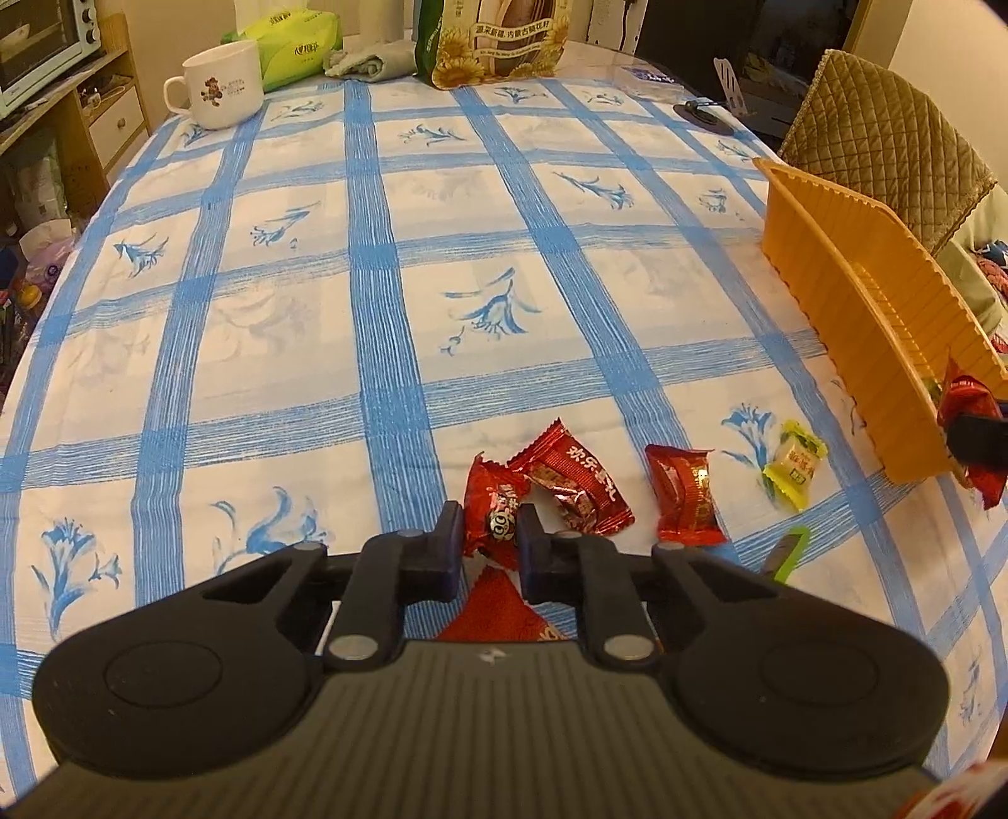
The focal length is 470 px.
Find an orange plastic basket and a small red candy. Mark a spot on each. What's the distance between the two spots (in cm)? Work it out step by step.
Orange plastic basket: pixel (869, 336), depth ≈ 21.2 cm
Small red candy: pixel (554, 462), depth ≈ 18.8 cm
Offset in the image plane ≈ 21.0 cm
Depth offset = 21.2 - 18.8 = 2.4 cm
Total distance = sqrt(offset in the image plane^2 + depth offset^2) = sqrt(21.0^2 + 2.4^2) = 21.1 cm
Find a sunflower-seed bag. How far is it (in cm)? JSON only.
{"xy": [467, 41], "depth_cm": 39.9}
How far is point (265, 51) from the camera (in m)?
0.393
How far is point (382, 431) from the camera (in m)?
0.204
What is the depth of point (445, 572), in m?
0.091
